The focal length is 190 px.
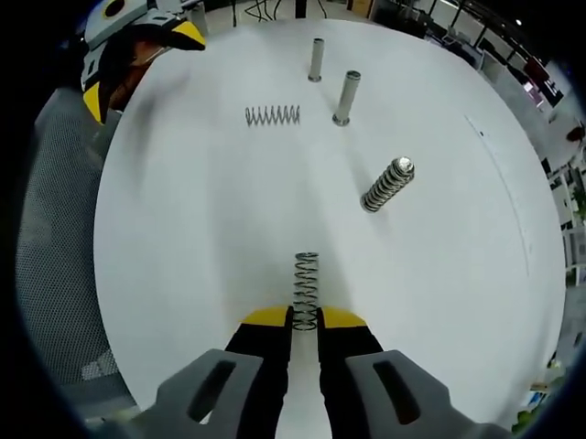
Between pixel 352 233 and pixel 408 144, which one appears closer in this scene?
pixel 352 233

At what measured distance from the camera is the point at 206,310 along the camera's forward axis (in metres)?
0.12

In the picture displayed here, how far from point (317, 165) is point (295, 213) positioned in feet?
0.15

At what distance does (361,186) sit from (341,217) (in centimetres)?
3.3

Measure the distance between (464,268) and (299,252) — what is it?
159mm

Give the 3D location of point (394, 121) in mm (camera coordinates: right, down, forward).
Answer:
(103, -114, 176)

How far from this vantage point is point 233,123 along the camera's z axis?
164 millimetres

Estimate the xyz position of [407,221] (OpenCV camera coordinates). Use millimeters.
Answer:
(88, -2, 143)

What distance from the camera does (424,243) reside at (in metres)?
0.14

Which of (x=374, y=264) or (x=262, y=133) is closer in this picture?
(x=374, y=264)

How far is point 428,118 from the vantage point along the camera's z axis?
18.5cm

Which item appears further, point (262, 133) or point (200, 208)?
point (262, 133)

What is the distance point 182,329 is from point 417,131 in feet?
0.97

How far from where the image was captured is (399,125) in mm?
174

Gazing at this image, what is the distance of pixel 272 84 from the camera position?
0.604 feet

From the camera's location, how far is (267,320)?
9.3 cm

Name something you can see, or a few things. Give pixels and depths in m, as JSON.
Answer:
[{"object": "loose spring", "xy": [272, 115], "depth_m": 0.168}]

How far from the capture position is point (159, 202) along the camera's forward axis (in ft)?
0.46
